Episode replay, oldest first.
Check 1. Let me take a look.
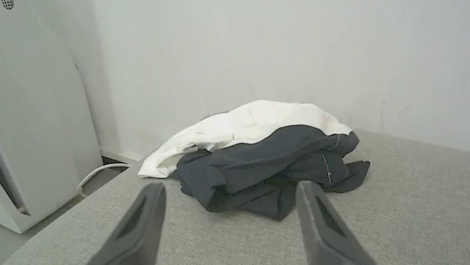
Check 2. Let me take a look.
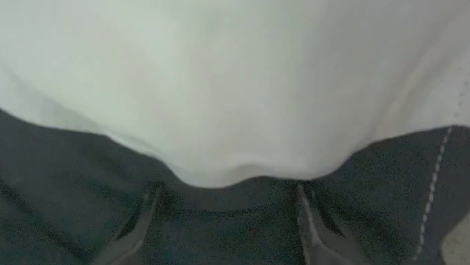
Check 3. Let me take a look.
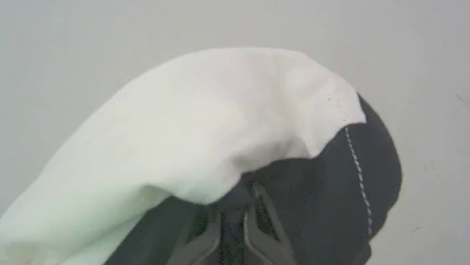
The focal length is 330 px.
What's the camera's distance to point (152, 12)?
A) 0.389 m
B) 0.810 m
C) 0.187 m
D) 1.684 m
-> A
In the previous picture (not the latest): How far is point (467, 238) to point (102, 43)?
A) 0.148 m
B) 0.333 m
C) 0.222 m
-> A
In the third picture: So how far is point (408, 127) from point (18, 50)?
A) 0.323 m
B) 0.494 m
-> B
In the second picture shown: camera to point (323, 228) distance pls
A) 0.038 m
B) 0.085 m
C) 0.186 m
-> B
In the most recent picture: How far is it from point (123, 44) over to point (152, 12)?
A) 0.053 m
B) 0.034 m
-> A
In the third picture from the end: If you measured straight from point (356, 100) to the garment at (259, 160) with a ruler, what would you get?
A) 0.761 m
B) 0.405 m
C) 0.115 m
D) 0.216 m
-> B
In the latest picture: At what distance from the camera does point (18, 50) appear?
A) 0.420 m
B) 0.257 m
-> A
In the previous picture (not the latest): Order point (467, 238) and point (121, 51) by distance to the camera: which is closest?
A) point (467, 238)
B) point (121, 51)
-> B
